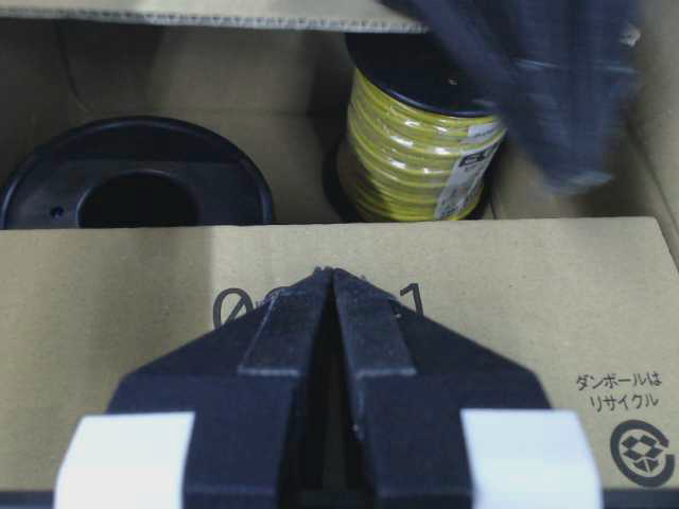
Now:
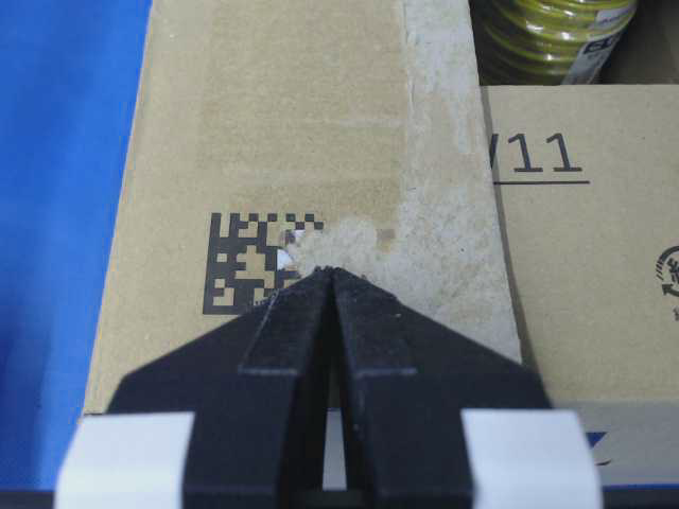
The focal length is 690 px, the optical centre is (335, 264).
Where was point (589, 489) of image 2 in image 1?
on the gripper
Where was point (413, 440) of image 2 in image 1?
on the gripper
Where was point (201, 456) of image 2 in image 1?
on the gripper
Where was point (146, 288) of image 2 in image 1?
out of view
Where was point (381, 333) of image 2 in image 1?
on the gripper
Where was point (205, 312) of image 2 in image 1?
out of view
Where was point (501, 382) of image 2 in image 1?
on the gripper
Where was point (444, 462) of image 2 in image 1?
on the gripper
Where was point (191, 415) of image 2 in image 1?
on the gripper
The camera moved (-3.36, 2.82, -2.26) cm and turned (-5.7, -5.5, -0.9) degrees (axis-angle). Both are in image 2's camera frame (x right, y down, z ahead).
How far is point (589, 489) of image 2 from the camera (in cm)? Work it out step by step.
Same point in image 1: it moves with the camera, so can't triangulate
Depth ~ 7.7 cm
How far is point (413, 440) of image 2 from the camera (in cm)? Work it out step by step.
Same point in image 1: it moves with the camera, so can't triangulate
Depth ~ 8.1 cm
